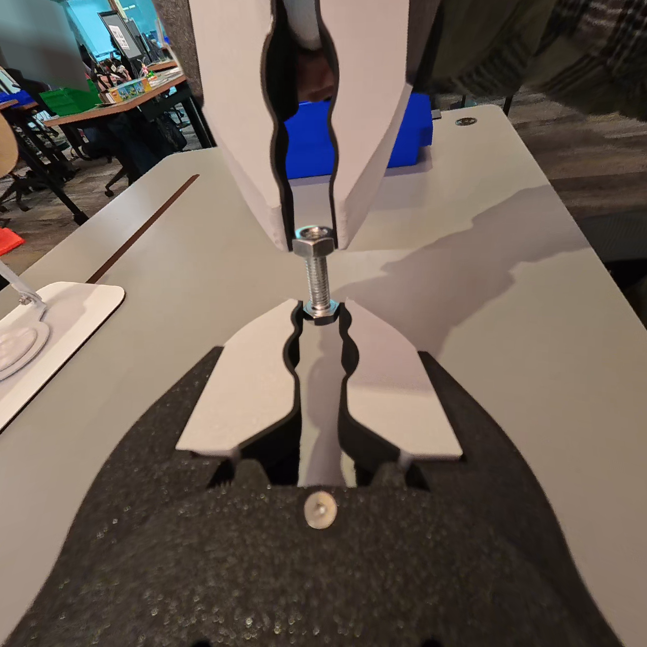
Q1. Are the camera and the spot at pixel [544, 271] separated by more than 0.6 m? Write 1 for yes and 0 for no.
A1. 0

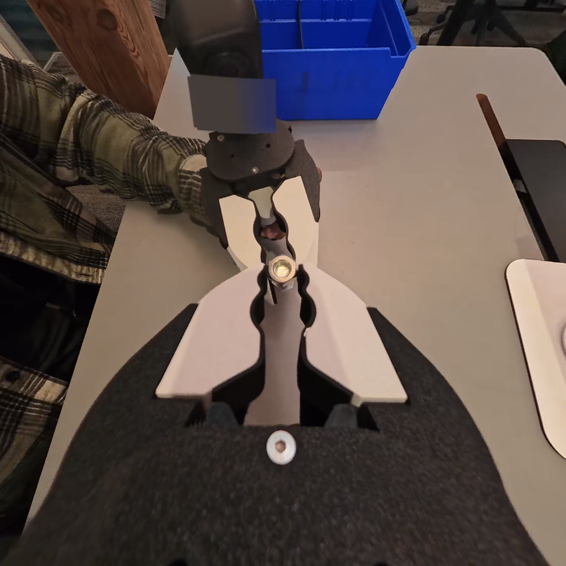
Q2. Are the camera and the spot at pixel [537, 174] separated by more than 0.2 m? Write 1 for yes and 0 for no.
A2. 1

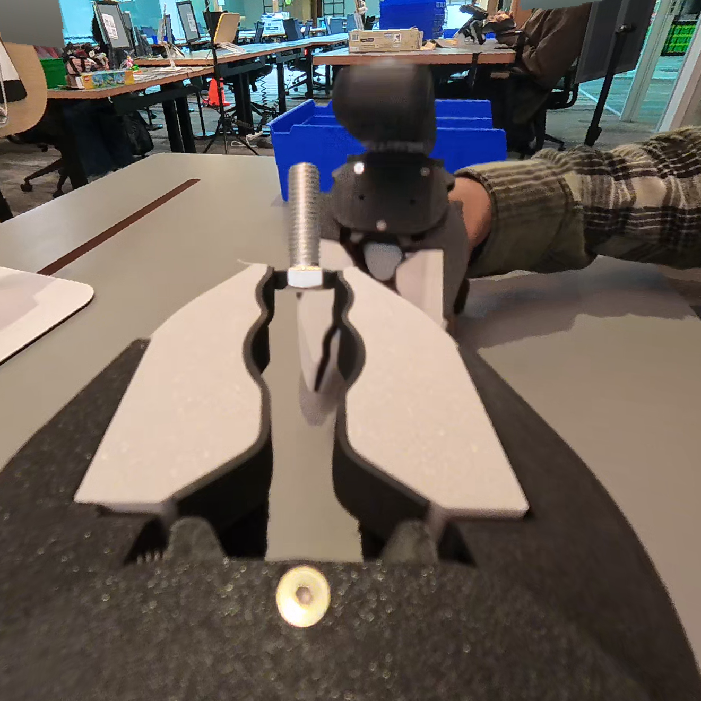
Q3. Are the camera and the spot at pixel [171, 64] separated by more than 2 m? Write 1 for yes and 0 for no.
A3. 1

